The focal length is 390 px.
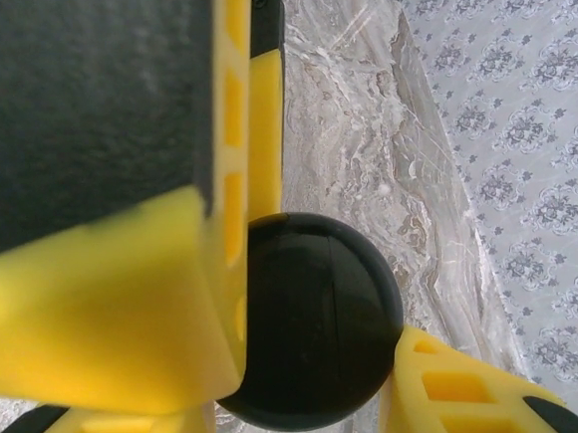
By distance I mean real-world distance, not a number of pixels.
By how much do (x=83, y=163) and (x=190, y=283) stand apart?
0.74 inches

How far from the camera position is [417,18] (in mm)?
680

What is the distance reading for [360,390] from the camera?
80 mm

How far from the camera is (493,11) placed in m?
0.562

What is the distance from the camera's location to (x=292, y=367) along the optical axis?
3.13 inches

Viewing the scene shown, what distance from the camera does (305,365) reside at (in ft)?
0.262

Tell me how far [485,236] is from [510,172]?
10.0 cm

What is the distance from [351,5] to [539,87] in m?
0.300

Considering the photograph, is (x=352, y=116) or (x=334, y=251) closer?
(x=334, y=251)

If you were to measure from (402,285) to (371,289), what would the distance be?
39.7cm

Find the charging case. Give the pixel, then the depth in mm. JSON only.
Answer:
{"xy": [318, 338], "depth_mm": 79}

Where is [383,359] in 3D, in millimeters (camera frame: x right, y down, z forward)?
(19, 30, 81)

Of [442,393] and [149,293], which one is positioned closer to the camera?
[149,293]

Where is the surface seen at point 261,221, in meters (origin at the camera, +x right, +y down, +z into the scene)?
(-0.006, 0.001, 0.084)

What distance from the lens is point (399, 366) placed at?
0.074 metres

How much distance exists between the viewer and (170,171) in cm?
4.5

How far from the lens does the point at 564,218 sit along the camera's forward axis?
0.490m

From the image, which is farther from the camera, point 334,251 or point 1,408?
point 1,408
